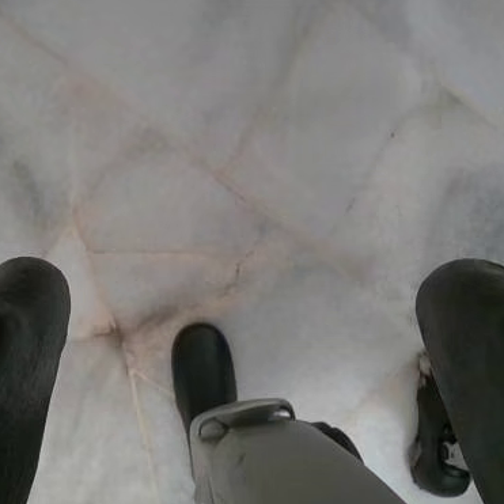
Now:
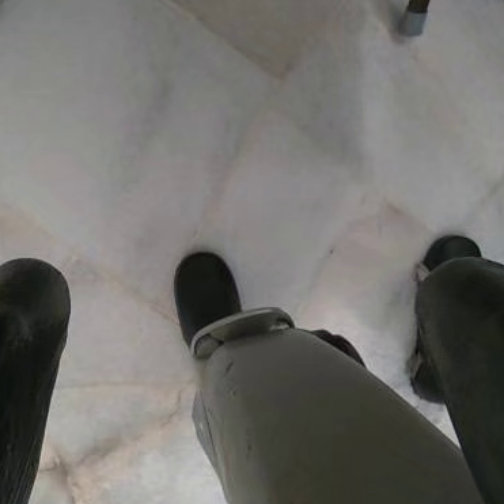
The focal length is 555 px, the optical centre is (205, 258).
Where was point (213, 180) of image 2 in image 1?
[281, 60]
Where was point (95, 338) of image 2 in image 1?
[160, 205]
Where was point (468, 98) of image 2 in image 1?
out of view
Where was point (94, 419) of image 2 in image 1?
[153, 284]
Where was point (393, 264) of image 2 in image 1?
[452, 151]
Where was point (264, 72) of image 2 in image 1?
out of view
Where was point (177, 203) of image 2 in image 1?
[245, 79]
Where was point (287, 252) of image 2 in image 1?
[349, 132]
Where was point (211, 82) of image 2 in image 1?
out of view
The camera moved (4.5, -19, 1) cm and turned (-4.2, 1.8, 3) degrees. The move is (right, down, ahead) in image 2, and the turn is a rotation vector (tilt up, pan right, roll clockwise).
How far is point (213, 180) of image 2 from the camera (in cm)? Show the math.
In image 1: (281, 60)
Lens distortion: small
With the camera's turn undone = (281, 60) rotated by (4.2, -1.8, -3) degrees = (254, 10)
Parallax in y = 10 - 180 = -170 px
Pixels from centre = 10 - 258 = -248 px
Depth = (focal length * move down - pixels from centre * move ahead) / parallax = (555 * (-19) - (-248) * 1) / (-170) = (-10545 - (-248)) / (-170) = -10297 / (-170) = 60.6 cm
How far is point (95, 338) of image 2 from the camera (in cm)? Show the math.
In image 1: (160, 205)
Lens distortion: small
With the camera's turn undone = (160, 205) rotated by (4.2, -1.8, -3) degrees = (138, 166)
Parallax in y = 166 - 338 = -172 px
Pixels from centre = 166 - 258 = -92 px
Depth = (focal length * move down - pixels from centre * move ahead) / parallax = (555 * (-19) - (-92) * 1) / (-172) = (-10545 - (-92)) / (-172) = -10453 / (-172) = 60.8 cm
